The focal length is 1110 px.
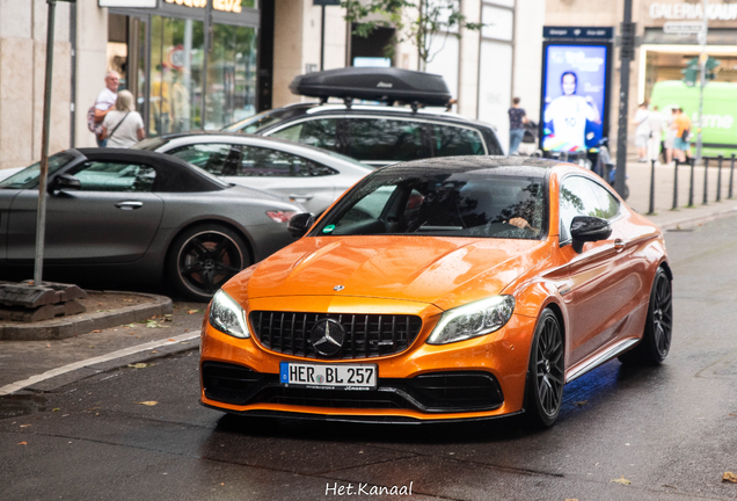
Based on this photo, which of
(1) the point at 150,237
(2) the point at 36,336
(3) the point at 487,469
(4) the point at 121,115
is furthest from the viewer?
(4) the point at 121,115

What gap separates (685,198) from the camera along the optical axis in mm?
24234

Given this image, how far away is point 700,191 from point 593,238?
20949 millimetres

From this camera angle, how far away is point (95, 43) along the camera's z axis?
19.7 meters

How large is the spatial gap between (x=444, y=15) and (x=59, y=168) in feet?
67.9

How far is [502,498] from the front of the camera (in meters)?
4.59

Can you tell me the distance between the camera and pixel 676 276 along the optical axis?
1228 cm

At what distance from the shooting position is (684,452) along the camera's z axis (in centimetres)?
532

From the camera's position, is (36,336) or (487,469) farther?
(36,336)

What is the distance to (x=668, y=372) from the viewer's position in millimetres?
7277

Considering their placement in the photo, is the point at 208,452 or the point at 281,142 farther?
the point at 281,142

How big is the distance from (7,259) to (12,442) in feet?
14.6

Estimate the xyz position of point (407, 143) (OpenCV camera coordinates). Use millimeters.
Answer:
(483, -1332, 13812)

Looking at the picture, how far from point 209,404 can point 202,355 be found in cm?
25

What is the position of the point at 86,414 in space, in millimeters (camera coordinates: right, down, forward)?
(-1543, 896, 6074)

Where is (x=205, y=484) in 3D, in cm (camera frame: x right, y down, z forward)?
(-70, 100, 477)

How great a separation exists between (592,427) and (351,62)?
76.0ft

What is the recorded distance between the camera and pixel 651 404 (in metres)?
6.36

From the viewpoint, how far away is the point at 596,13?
52406 mm

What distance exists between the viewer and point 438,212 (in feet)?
21.4

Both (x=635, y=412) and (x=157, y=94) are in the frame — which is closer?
(x=635, y=412)

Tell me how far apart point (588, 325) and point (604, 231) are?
1.80 feet

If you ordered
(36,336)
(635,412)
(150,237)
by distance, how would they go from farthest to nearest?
(150,237) > (36,336) > (635,412)
